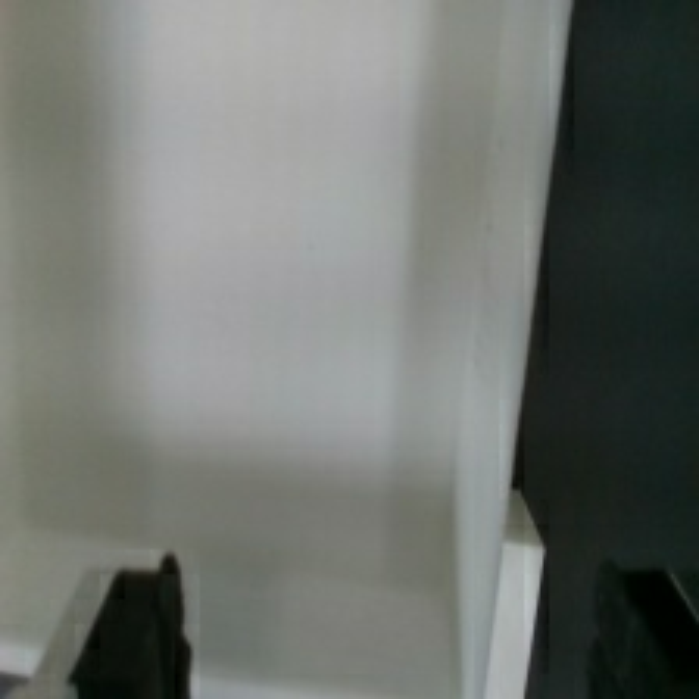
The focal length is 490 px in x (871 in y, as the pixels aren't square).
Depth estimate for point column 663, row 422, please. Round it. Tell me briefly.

22 cm from the camera.

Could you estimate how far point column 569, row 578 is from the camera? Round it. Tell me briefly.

Roughly 23 cm from the viewpoint.

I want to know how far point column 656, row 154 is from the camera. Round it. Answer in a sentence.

I'd say 20 cm.

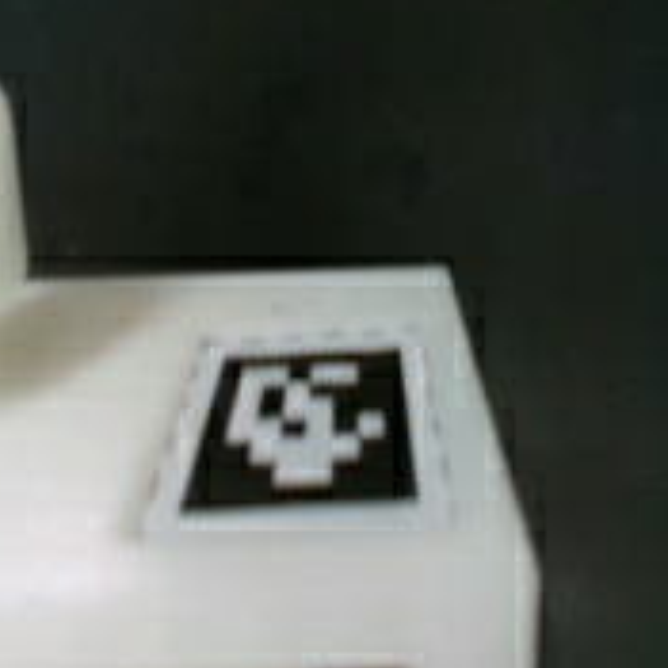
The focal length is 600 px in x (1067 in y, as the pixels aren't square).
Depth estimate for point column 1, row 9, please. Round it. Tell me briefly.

13 cm from the camera.

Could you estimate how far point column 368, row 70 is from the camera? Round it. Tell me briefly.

Roughly 13 cm from the viewpoint.

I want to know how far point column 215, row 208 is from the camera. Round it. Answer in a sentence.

I'd say 14 cm.

